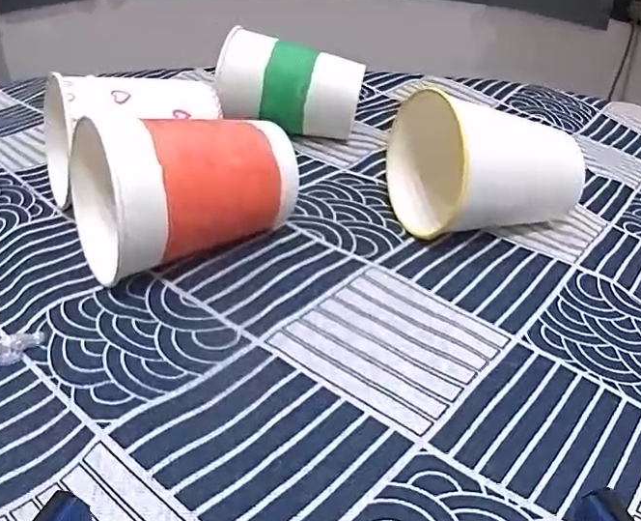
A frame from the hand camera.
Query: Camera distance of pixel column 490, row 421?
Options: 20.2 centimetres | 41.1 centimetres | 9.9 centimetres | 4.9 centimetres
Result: 20.2 centimetres
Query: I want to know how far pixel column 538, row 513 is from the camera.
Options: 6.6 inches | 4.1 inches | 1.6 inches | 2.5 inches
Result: 6.6 inches
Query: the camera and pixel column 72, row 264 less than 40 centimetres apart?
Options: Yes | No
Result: Yes
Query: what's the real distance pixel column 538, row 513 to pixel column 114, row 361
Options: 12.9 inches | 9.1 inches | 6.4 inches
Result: 6.4 inches
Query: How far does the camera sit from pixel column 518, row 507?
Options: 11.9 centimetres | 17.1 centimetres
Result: 17.1 centimetres
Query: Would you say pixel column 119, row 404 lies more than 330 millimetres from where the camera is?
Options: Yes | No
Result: No
